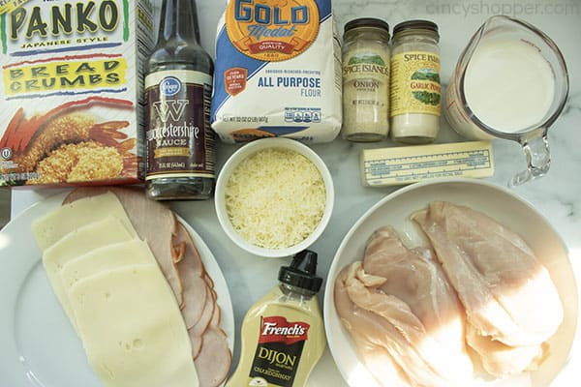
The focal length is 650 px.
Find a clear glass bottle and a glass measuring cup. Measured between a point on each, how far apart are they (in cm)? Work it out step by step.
Clear glass bottle: at (365, 80), depth: about 57.3 cm
Glass measuring cup: at (515, 93), depth: about 56.1 cm
Difference across the image: about 12.8 cm
Depth difference = 57.3 - 56.1 = 1.2 cm
Straight-line distance = sqrt(difference across the image^2 + depth difference^2) = sqrt(12.8^2 + 1.2^2) = 12.9 cm
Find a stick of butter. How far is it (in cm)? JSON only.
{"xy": [425, 163], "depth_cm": 58.9}
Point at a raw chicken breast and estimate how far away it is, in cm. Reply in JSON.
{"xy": [494, 280], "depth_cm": 57.1}
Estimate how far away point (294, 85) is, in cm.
54.8
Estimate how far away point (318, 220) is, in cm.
57.6
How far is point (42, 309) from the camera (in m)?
0.601
